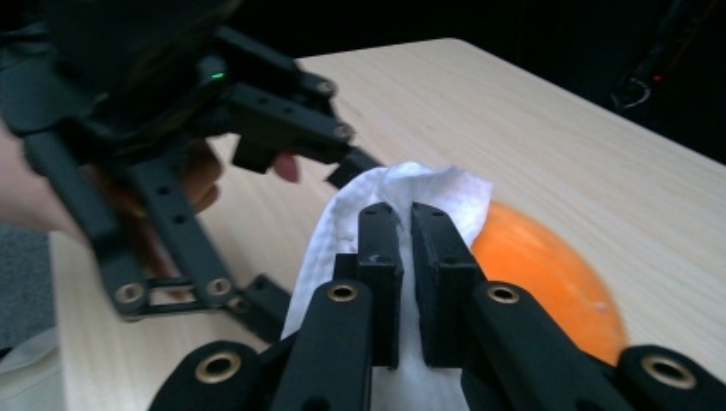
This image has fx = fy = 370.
> Quick one: depth of the white wipe @ column 403, row 192?
~12 cm
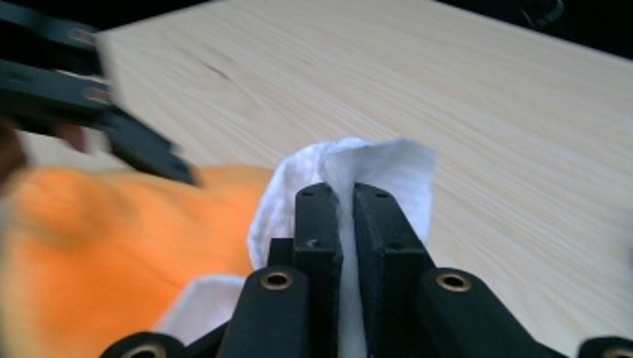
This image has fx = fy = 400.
> Quick one: depth of the surface at column 478, row 69?
~42 cm
